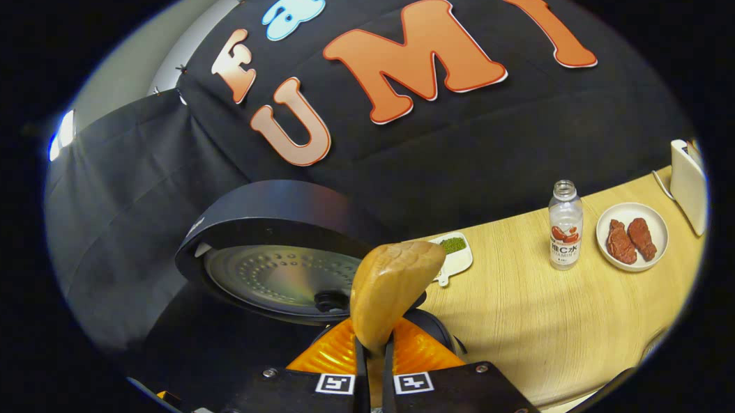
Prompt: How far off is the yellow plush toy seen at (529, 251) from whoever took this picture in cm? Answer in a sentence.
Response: No yellow plush toy in view, so I can't say.

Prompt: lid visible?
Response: Yes.

